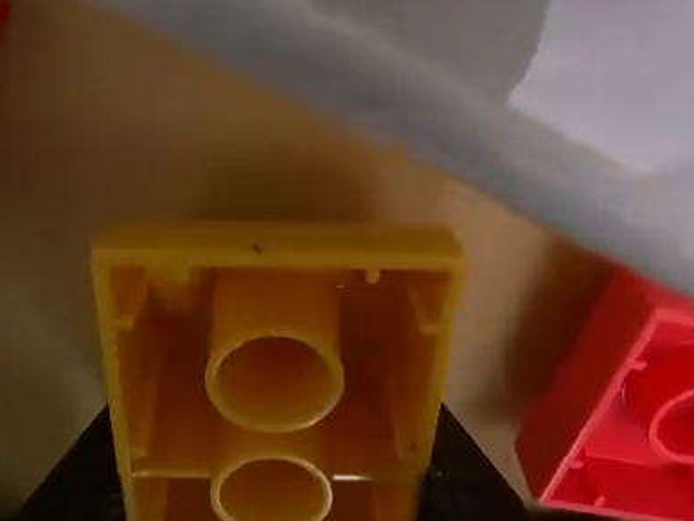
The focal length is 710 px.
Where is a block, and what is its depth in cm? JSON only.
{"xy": [292, 511], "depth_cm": 7.6}
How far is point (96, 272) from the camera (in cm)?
6.4
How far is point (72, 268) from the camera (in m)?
0.091
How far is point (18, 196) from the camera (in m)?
0.086
